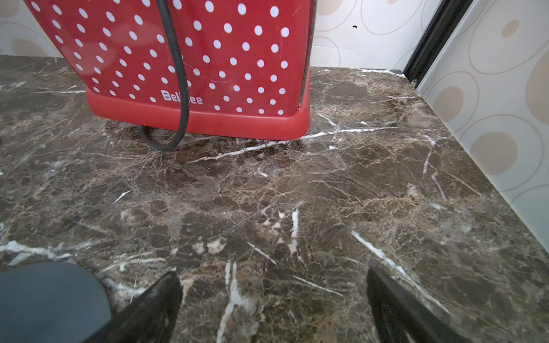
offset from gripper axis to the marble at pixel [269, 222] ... Left: 0.2 in, down: 1.3 in.
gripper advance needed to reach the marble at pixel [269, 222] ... 3.1 in.
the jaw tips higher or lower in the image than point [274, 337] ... Higher.
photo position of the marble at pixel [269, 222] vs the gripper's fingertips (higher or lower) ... Higher.
